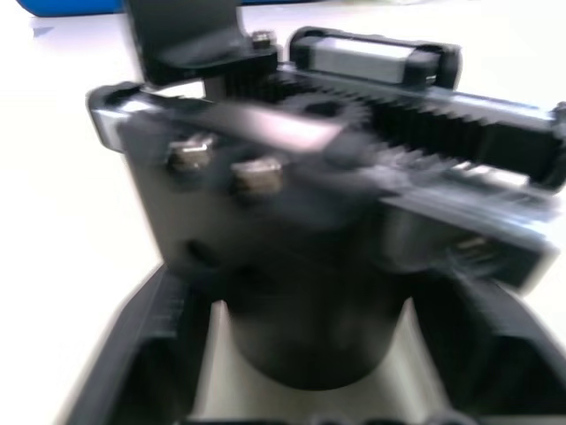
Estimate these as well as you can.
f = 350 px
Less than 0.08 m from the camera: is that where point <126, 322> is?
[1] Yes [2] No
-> 1
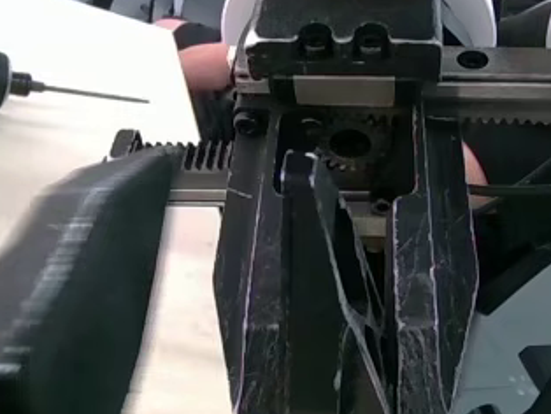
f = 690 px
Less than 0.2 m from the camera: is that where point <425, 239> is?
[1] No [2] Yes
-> 2
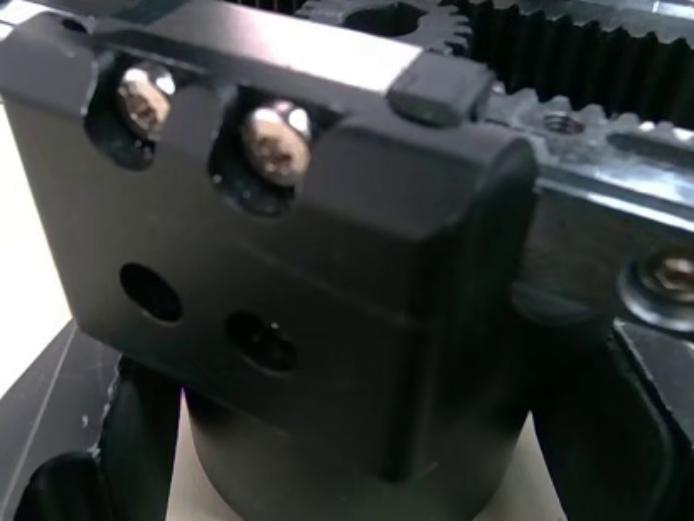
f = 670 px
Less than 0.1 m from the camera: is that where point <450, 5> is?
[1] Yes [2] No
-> 1
